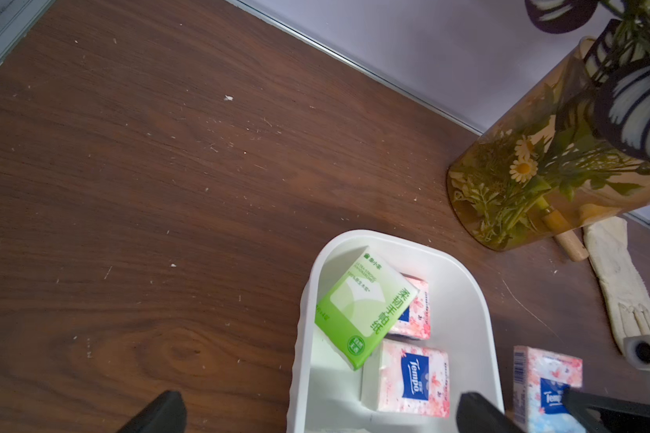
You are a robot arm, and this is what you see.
* **the green-and-white pocket tissue packet at (372, 295) left-right relation to gripper:** Right
* **the white oblong plastic storage box at (325, 390) depth along approach from the jaw tips:** 8.4 centimeters
* **gripper approach offset of the green-and-white pocket tissue packet at (372, 295):** 10.2 centimeters
